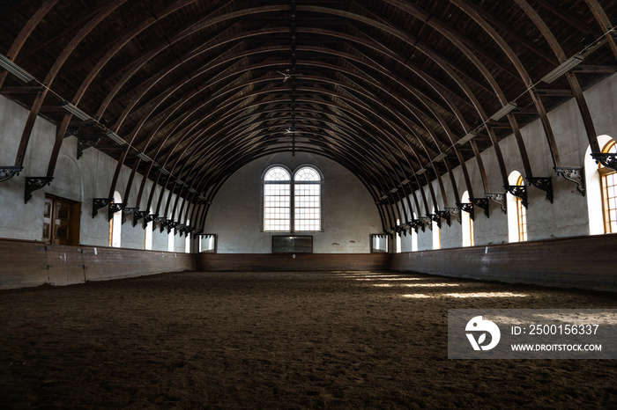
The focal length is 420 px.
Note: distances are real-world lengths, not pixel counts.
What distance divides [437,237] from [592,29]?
15.5 m

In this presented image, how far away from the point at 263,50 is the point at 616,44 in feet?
36.5

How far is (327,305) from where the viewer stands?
24.4 ft

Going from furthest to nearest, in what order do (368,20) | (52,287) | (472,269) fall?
(472,269), (368,20), (52,287)

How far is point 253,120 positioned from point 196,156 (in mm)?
4142

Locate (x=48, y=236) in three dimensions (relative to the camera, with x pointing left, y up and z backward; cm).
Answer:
(897, -108, -1461)

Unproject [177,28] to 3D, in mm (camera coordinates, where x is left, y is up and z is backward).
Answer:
(4308, 5816, -13961)

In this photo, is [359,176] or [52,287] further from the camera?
[359,176]

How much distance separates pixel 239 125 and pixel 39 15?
15901 millimetres

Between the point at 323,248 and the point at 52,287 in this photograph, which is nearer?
the point at 52,287

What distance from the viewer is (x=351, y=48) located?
17.2 metres

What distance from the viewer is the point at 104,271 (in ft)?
49.9

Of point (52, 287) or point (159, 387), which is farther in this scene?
point (52, 287)

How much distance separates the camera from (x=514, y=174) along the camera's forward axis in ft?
53.1

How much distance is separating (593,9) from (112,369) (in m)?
10.2

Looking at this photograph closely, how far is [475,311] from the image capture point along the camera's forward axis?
20.8ft

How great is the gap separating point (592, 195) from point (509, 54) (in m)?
4.58

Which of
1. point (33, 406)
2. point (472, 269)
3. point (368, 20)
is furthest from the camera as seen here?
point (472, 269)

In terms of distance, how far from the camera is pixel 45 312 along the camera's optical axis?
246 inches

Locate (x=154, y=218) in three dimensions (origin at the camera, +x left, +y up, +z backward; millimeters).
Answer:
(8527, -757, -23516)

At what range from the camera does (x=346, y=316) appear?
6.12 m

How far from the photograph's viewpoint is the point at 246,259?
29203 millimetres

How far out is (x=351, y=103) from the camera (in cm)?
2289
